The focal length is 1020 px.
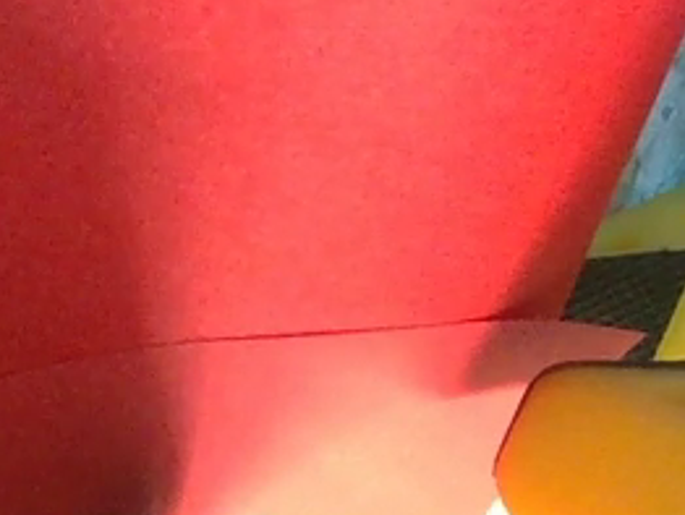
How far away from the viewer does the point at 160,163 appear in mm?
70

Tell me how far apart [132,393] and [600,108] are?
61 millimetres

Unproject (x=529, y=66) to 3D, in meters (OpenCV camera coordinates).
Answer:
(0.017, -0.018, 0.098)

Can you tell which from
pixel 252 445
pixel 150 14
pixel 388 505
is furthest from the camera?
pixel 388 505

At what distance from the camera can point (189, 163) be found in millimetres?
72

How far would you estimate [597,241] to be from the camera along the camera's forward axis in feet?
0.417

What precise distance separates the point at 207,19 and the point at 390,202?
3.1 cm

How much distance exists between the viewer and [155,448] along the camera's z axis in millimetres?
86

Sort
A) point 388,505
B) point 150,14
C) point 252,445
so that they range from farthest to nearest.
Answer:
point 388,505 > point 252,445 > point 150,14

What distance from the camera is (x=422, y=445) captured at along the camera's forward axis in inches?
4.75

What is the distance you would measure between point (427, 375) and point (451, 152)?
2.8cm

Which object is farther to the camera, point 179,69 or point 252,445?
point 252,445

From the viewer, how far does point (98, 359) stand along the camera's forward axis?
75mm

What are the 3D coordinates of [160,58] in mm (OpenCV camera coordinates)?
(-12, -13, 65)

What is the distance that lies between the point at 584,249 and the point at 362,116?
1.90 inches

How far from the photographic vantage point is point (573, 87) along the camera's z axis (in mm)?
107

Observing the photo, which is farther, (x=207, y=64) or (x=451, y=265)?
(x=451, y=265)

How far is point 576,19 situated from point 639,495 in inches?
1.72

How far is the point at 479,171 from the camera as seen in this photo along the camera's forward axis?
100mm

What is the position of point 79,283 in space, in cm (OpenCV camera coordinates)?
(-1.8, 0.2, 7.0)

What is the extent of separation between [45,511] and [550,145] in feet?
0.201

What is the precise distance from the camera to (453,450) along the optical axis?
0.415 feet

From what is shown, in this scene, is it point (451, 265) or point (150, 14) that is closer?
point (150, 14)
